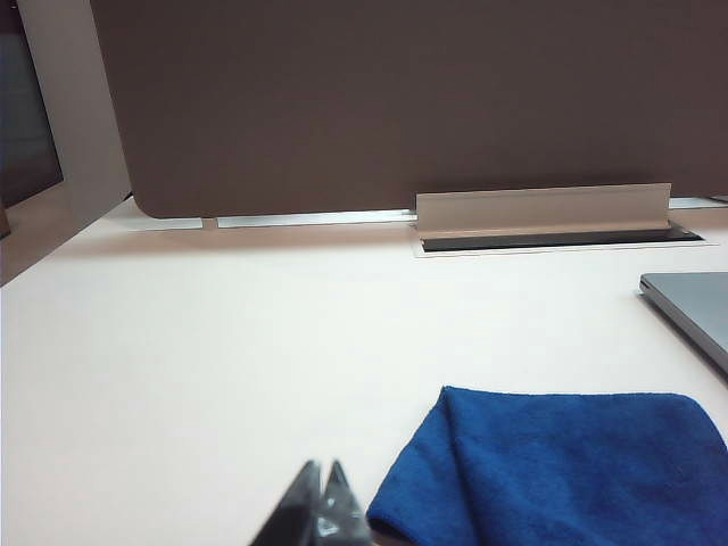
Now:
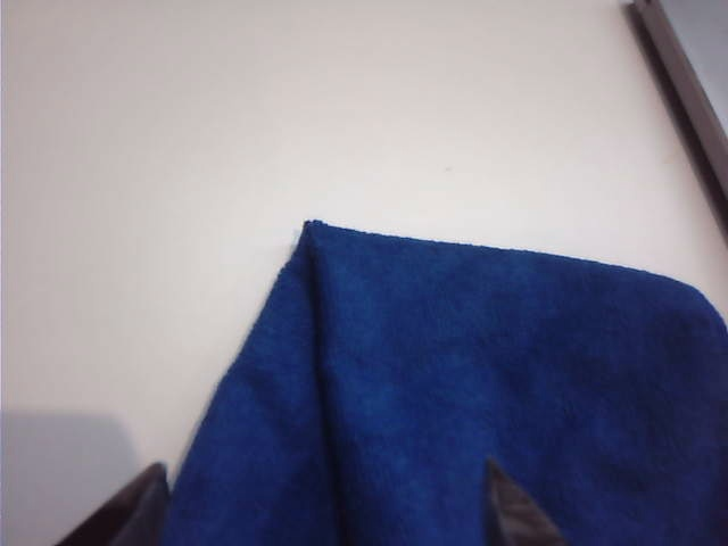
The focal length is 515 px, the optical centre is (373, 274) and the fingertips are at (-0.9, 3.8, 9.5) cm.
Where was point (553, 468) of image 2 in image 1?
[604, 491]
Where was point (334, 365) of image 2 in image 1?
[461, 439]
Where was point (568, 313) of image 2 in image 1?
[603, 418]
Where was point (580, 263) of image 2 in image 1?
[607, 395]
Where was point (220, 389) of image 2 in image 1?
[401, 452]
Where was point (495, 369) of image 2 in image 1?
[561, 448]
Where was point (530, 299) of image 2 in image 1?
[579, 414]
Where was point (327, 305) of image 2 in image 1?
[455, 415]
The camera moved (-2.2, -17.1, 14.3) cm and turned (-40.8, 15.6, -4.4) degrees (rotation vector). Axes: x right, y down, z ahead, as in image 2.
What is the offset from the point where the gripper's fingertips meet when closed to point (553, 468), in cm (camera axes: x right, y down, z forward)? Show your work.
In image 1: (604, 491)
Lens distortion: small
Corrected for the turn = (604, 491) rotated by (40.8, -15.6, 4.4) degrees = (439, 114)
Parallax in y = 114 - 468 = -354 px
Pixels from centre = 114 - 274 = -160 px
Depth = (focal length * move down - pixels from centre * move ahead) / parallax = (515 * (-17.1) - (-160) * 14.3) / (-354) = (-8806.5 - (-2288)) / (-354) = -6518.5 / (-354) = 18.4 cm
Right of the camera = (x - centre x) * depth / focal length = (553 - 373) * 18.4 / 515 = 6.4 cm
Down from the camera = (y - centre y) * depth / focal length = (468 - 274) * 18.4 / 515 = 6.9 cm
Offset = (right, down, depth) - fingertips = (6.4, 6.9, 18.4) - (-0.9, 3.8, 9.5) = (7.3, 3.1, 8.9) cm
Would the fingertips close on that exact spot? no
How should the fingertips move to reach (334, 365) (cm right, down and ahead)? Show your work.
In image 1: (461, 439)
Lens distortion: small
Corrected for the turn = (461, 439) rotated by (40.8, -15.6, 4.4) degrees = (316, 54)
Parallax in y = 54 - 365 = -311 px
Pixels from centre = 54 - 274 = -220 px
Depth = (focal length * move down - pixels from centre * move ahead) / parallax = (515 * (-17.1) - (-220) * 14.3) / (-311) = (-8806.5 - (-3146)) / (-311) = -5660.5 / (-311) = 18.2 cm
Right of the camera = (x - centre x) * depth / focal length = (334 - 373) * 18.2 / 515 = -1.4 cm
Down from the camera = (y - centre y) * depth / focal length = (365 - 274) * 18.2 / 515 = 3.2 cm
Offset = (right, down, depth) - fingertips = (-1.4, 3.2, 18.2) - (-0.9, 3.8, 9.5) = (-0.5, -0.6, 8.7) cm
Would the fingertips close on that exact spot? no
